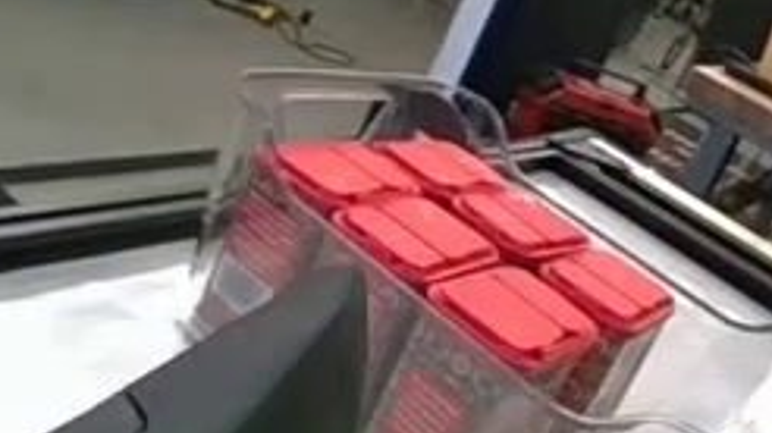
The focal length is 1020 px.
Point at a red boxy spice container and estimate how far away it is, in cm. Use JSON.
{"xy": [500, 340], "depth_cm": 34.4}
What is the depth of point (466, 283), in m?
0.368
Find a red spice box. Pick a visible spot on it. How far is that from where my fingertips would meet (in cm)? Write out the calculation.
Where the fingertips would meet: pixel (624, 318), depth ≈ 11.0 cm
Red spice box: pixel (519, 224), depth ≈ 44.8 cm
Ahead = object depth - fingertip depth = 44.8 - 11.0 = 33.8 cm
Right of the fingertips ≈ -1.5 cm
Down from the fingertips ≈ 1.8 cm
Distance = √(ahead² + right² + down²) = √(33.8² + (-1.5)² + 1.8²) = 33.9 cm
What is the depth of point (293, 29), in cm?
422.0
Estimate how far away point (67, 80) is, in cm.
282.0
